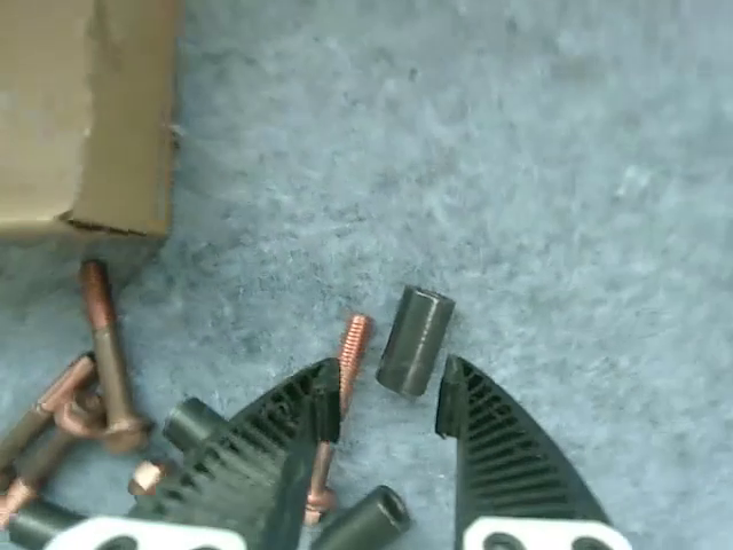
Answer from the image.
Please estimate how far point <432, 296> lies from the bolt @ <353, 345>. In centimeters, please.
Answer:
3.5 cm
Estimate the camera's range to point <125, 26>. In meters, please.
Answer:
0.175 m
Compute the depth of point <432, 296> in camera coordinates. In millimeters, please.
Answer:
167 mm
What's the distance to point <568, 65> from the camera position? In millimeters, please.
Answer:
175 mm
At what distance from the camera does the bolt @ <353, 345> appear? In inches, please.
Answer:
7.1 in
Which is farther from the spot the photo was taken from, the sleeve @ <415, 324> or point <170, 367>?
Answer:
point <170, 367>
